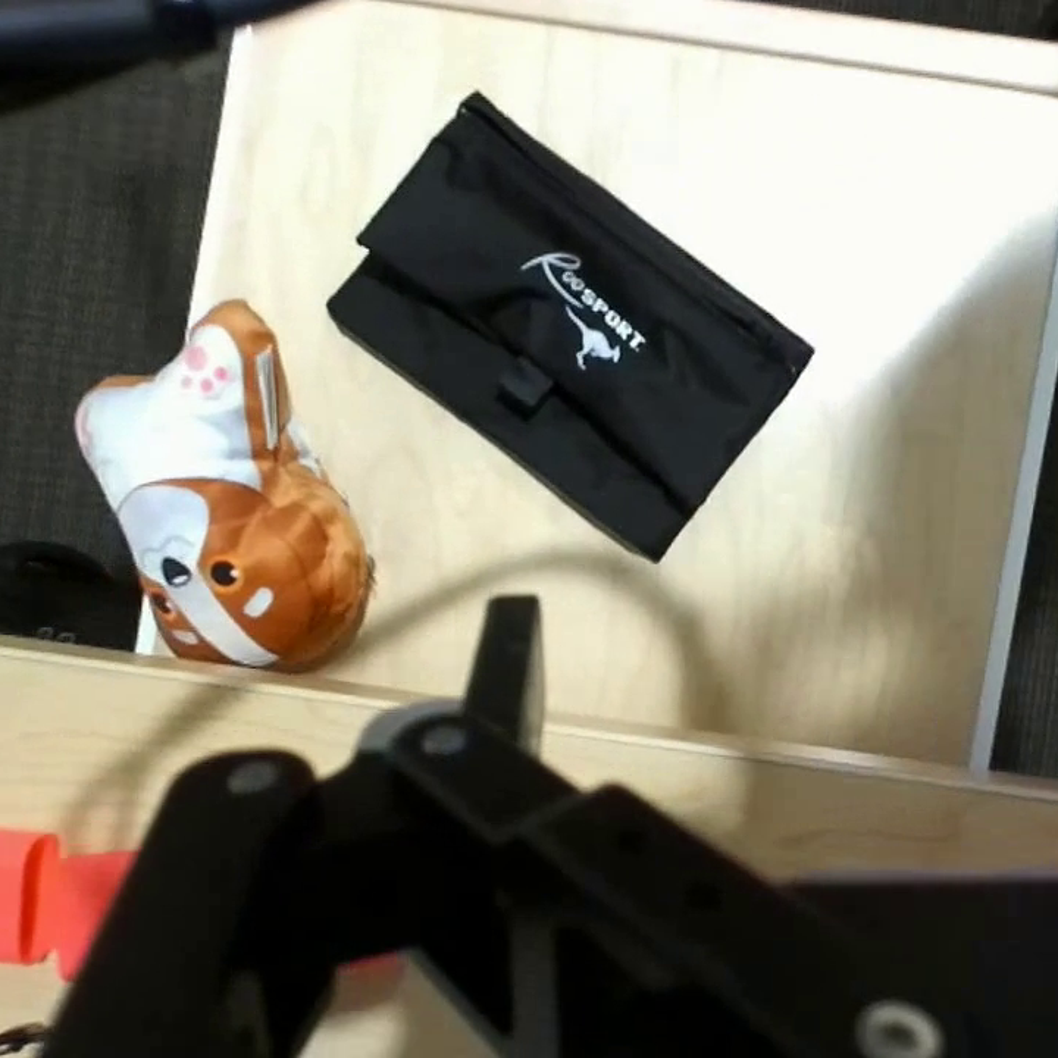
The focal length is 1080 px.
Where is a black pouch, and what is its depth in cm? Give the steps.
Location: (523, 296)
Endpoints: (390, 197), (734, 458)
Span in the image = sqrt((734 - 390)^2 + (458 - 197)^2) = 432 px
Actual span: about 16.2 cm
Distance from the camera = focal length * actual span / span in the image = 1080 * 16.2 / 432 = 40.5 cm
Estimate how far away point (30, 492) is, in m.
1.162
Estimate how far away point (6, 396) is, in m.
1.162
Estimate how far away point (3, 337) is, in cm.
116.3
